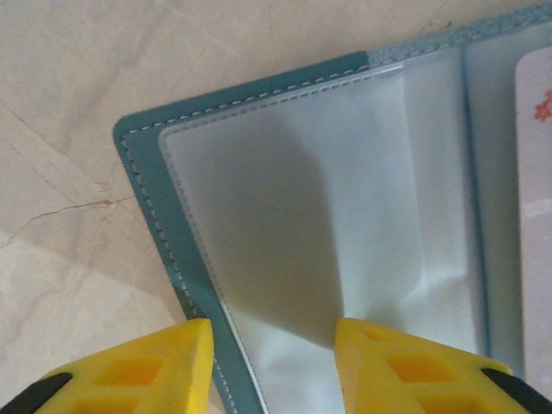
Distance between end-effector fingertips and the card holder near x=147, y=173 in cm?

5.5

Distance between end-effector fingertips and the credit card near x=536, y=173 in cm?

7.6

